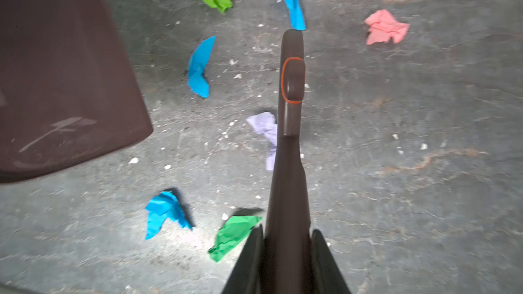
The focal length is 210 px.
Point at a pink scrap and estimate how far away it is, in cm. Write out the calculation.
Location: (385, 27)
Endpoints: (369, 27), (409, 25)
Apparent span = √((409 - 369)² + (27 - 25)²) = 40 px
Actual span ≈ 6.5 cm
Distance from the camera = focal length × actual span / apparent span = 210 × 6.5 / 40 = 34.1 cm
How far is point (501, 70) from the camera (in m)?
0.358
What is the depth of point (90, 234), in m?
0.311
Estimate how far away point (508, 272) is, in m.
0.316
